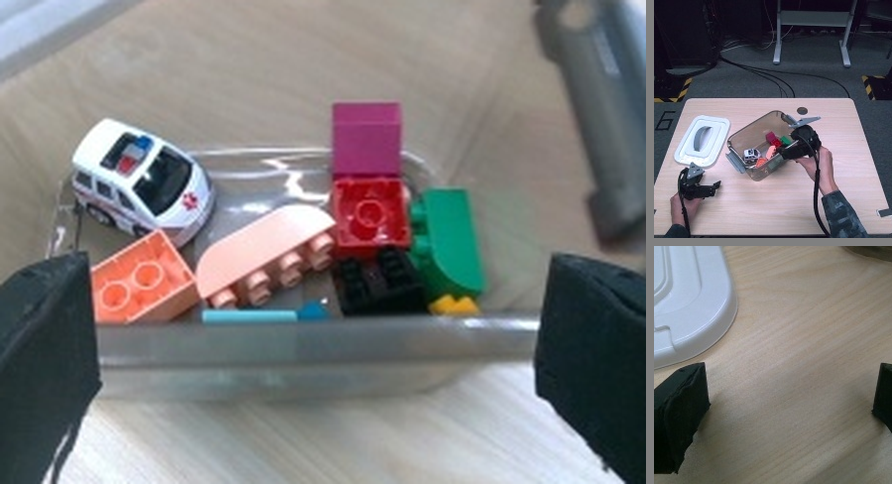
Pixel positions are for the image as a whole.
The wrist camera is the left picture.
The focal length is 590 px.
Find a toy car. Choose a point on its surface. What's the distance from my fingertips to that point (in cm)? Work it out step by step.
Where the fingertips would meet: at (310, 280), depth ~ 11.2 cm
Toy car: at (141, 176), depth ~ 25.9 cm
Ahead = object depth - fingertip depth = 25.9 - 11.2 = 14.7 cm
Right of the fingertips ~ -6.3 cm
Down from the fingertips ~ -3.7 cm
Distance = sqrt(ahead**2 + right**2 + down**2) = sqrt(14.7**2 + (-6.3)**2 + (-3.7)**2) = 16.4 cm
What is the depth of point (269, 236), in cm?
25.1
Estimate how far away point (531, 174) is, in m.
0.206
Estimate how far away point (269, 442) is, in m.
0.245
